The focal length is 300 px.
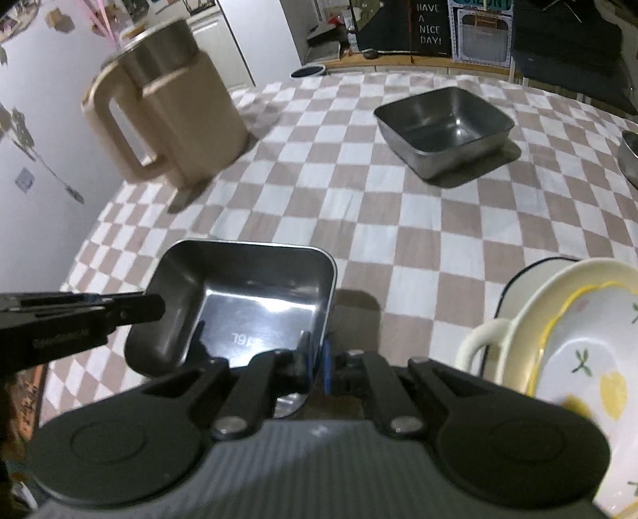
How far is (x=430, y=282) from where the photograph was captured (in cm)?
21.5

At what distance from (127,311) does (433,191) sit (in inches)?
10.79

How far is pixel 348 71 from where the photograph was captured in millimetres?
1657

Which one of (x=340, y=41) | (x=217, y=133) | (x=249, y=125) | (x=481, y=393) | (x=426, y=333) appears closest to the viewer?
(x=481, y=393)

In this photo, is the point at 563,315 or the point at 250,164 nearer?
the point at 563,315

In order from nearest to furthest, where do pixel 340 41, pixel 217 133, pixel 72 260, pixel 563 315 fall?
pixel 563 315 < pixel 217 133 < pixel 72 260 < pixel 340 41

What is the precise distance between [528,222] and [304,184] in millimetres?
228

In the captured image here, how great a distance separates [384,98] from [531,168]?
0.222 metres

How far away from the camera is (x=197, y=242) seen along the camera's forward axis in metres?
0.199

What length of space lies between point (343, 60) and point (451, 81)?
1714 mm

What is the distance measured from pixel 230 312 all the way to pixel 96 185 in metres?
0.886

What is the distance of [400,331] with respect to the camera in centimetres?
20.2

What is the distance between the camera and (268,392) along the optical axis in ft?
0.245

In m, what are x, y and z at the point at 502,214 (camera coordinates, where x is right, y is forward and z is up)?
(0.166, 0.228, 0.051)

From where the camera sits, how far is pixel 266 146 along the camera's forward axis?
36.0 cm

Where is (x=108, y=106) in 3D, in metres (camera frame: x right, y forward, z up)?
(-0.223, 0.217, 0.174)

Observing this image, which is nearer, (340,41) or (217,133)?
(217,133)

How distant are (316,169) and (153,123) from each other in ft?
0.655

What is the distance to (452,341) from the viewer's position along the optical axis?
0.188 m

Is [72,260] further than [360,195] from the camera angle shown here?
Yes

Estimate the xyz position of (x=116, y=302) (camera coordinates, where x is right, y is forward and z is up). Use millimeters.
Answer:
(-133, 162, -20)

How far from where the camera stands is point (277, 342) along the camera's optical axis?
0.655 ft

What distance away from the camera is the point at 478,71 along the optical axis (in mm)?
1334
